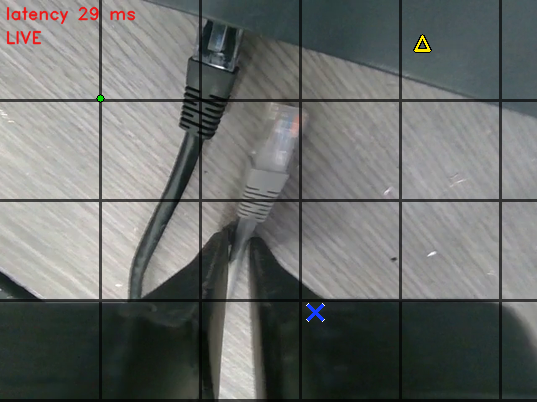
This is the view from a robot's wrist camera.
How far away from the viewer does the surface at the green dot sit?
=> 0.123 m.
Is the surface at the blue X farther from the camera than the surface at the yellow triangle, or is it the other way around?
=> The surface at the yellow triangle.
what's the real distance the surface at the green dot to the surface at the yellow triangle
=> 0.101 m.
